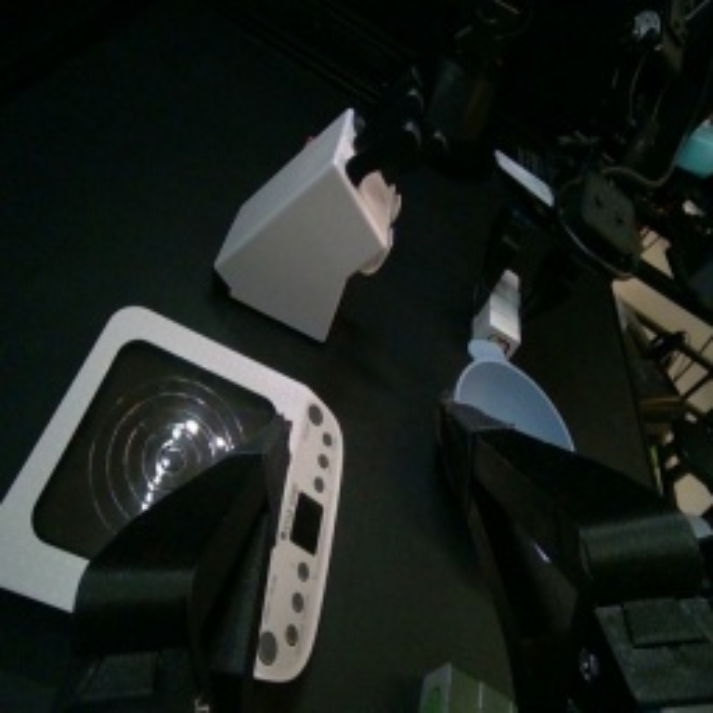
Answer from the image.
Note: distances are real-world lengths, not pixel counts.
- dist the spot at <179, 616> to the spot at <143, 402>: 0.25 m
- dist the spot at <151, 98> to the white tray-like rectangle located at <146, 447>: 0.33 m
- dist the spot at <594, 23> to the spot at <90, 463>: 0.82 m
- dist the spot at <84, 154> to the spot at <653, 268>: 0.78 m
